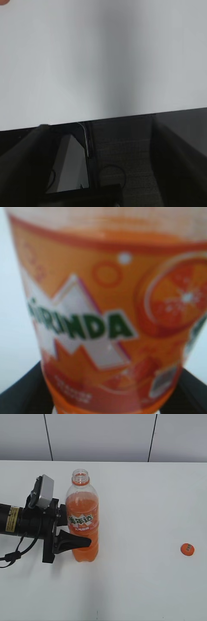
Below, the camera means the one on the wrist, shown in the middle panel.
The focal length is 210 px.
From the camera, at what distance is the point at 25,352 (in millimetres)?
220

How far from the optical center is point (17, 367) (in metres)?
0.208

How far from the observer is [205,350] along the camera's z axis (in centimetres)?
23.1

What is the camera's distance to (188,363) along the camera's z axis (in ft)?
0.717

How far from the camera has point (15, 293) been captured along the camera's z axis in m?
0.285

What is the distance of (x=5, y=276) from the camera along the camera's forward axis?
310mm

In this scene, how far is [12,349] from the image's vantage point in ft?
0.730
